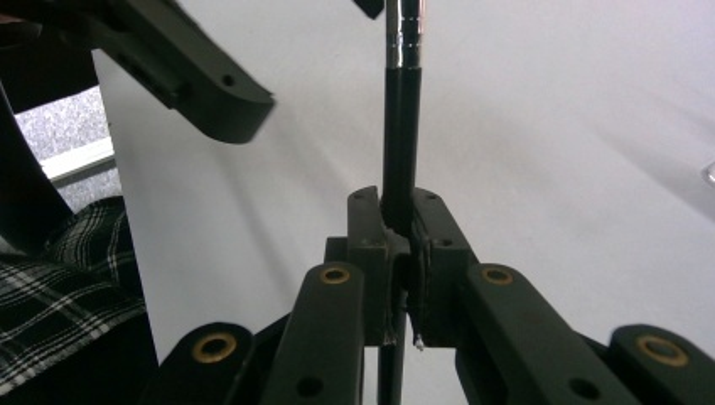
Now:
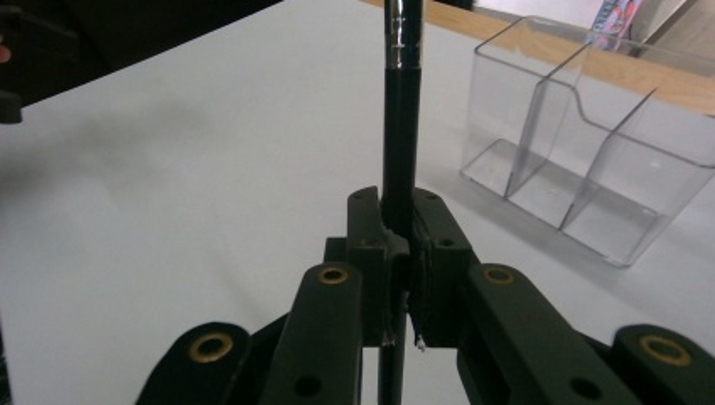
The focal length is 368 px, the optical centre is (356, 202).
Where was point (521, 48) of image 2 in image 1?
out of view
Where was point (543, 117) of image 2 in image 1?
out of view
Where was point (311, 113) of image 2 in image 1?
[488, 54]
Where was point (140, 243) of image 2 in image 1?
[285, 174]
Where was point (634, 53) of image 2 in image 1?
out of view
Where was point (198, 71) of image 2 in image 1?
out of view
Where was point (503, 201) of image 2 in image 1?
out of view
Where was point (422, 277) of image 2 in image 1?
on the gripper
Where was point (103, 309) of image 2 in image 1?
[246, 247]
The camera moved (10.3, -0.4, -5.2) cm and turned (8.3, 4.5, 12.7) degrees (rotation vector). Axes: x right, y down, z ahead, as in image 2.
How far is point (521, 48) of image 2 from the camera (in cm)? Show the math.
Same point in image 1: out of view, so can't triangulate
Depth ≈ 24.1 cm
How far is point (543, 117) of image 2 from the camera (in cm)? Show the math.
Same point in image 1: out of view, so can't triangulate
Depth ≈ 20.1 cm
